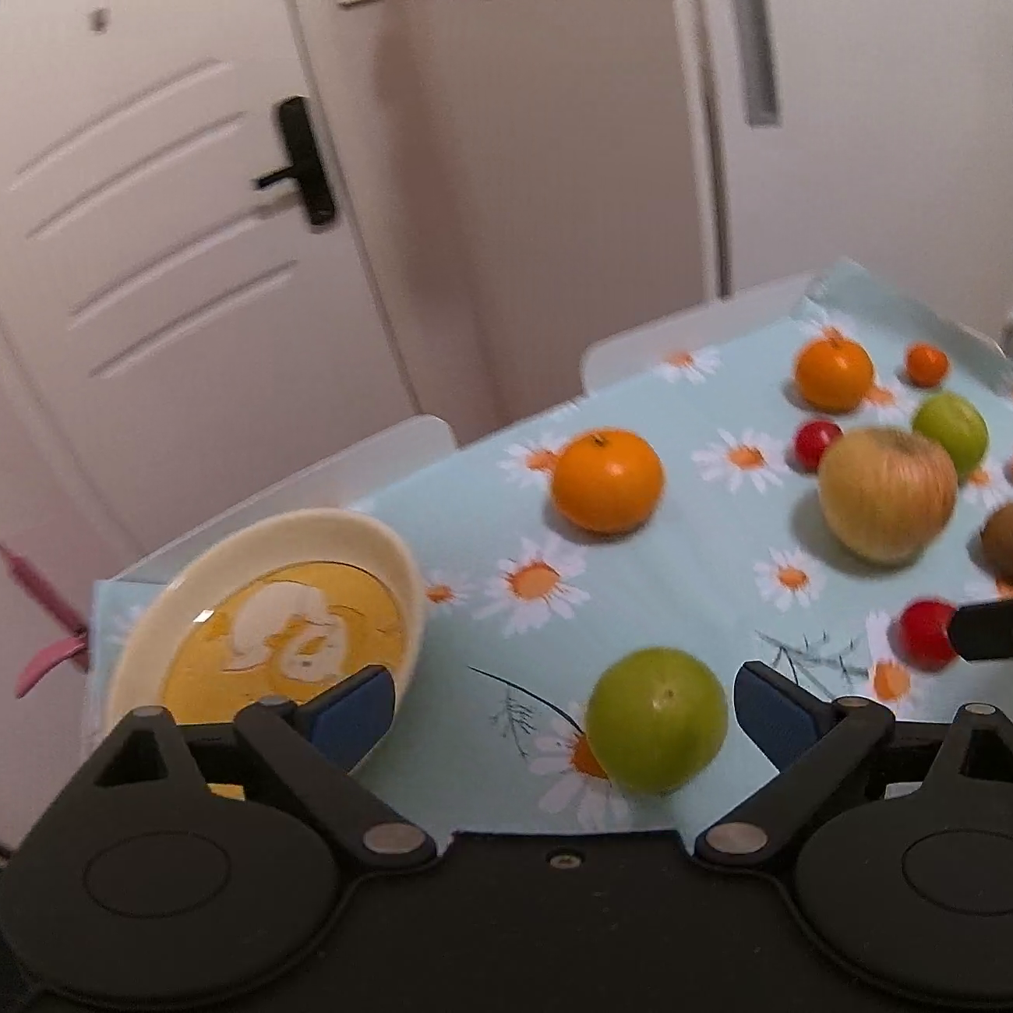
The small red fruit at pixel (925, 645) doesn't move. Which way, right or left, does the green fruit at pixel (657, 712) need to travel in the image to reach it?
=> right
Quick check: is the green fruit at pixel (657, 712) too wide for fingers that open to 70 millimetres?
=> no
